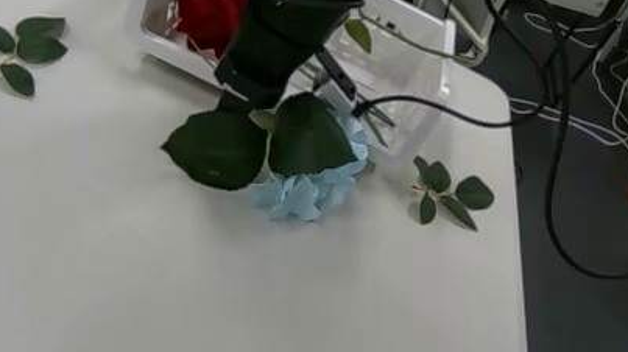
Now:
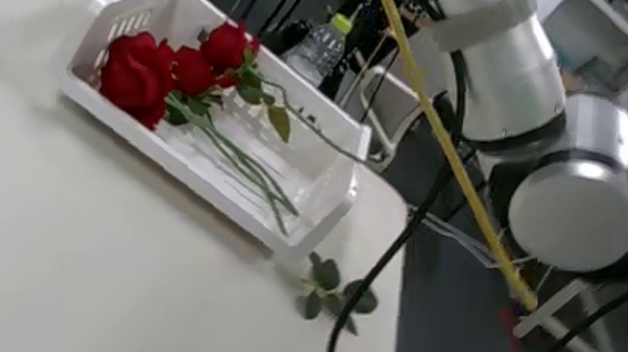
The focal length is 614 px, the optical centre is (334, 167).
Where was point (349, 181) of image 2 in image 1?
[440, 78]
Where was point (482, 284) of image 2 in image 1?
[605, 164]
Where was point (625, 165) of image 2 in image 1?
out of view
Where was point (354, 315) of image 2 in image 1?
[471, 212]
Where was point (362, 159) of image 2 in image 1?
[450, 54]
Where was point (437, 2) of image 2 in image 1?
moved
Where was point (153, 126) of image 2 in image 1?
hidden
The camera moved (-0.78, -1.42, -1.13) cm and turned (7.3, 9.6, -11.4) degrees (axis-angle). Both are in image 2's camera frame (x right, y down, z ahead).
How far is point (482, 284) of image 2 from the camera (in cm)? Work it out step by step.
In image 1: (605, 164)
Lens distortion: small
Corrected for the turn = (605, 164) rotated by (-7.3, -9.6, 11.4) degrees = (481, 282)
Shift in y = 282 − 284 = -2 px, too small to triangulate
Estimated depth ≈ 296.3 cm
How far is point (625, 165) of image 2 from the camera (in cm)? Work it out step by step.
In image 1: out of view, so can't triangulate
Estimated depth ≈ 37.7 cm
